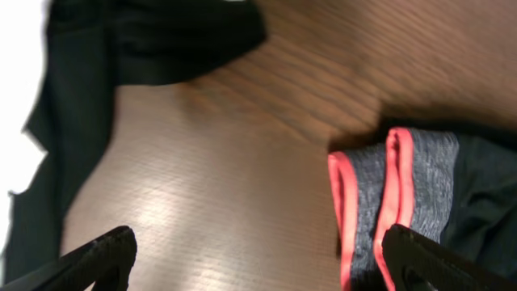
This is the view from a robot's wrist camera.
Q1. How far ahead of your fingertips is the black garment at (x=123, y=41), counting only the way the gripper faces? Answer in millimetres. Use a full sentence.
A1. The forward distance from the fingertips along the gripper's axis to the black garment at (x=123, y=41) is 111 mm.

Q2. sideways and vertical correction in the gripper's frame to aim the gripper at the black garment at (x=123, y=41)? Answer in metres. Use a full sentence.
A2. It's 0.089 m to the left and 0.058 m up in the gripper's frame.

